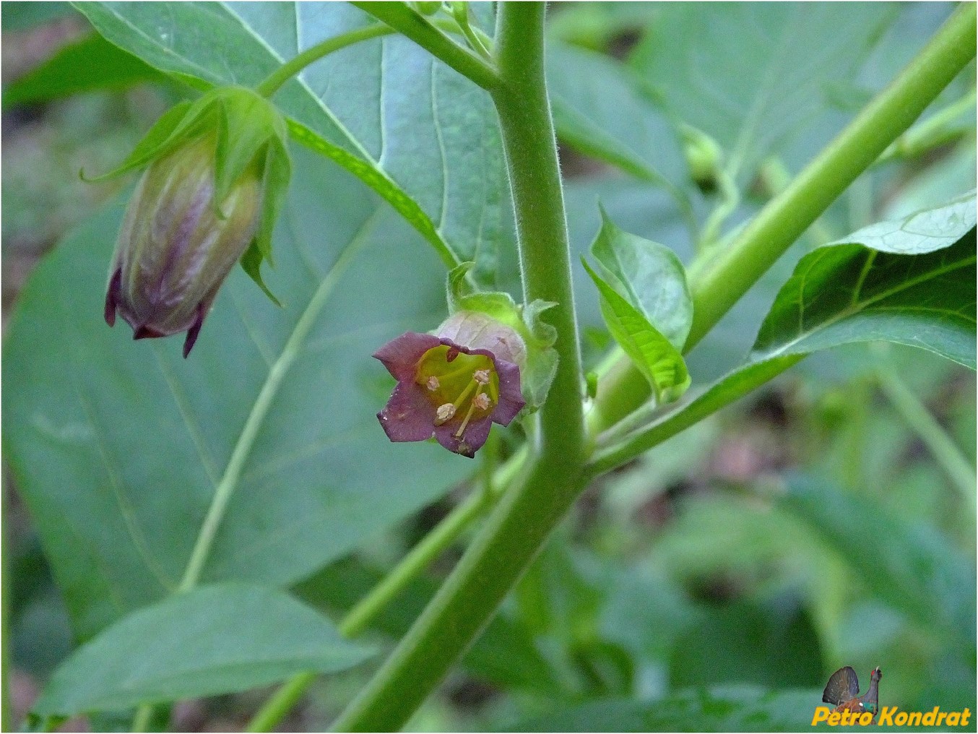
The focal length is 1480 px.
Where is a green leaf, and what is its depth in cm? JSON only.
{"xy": [198, 652], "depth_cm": 18.5}
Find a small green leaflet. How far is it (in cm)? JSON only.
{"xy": [644, 305], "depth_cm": 16.5}
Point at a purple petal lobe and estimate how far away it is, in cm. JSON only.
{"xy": [405, 355], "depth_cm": 15.2}
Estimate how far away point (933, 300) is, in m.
0.165
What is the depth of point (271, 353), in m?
0.235
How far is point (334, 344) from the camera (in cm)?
23.7
